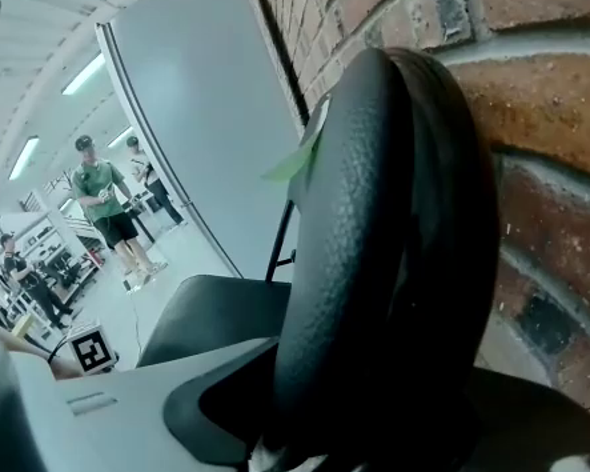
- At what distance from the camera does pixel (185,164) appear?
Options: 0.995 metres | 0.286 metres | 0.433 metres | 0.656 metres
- 0.656 metres
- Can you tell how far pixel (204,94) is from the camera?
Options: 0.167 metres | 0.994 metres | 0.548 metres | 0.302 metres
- 0.548 metres
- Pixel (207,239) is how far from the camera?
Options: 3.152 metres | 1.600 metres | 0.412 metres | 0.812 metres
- 0.812 metres
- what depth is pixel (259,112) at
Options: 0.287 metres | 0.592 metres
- 0.592 metres
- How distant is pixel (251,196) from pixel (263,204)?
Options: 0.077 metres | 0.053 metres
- 0.053 metres
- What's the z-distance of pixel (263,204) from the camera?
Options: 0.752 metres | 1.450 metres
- 0.752 metres
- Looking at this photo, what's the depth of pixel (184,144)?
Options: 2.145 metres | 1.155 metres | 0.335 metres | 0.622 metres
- 0.622 metres
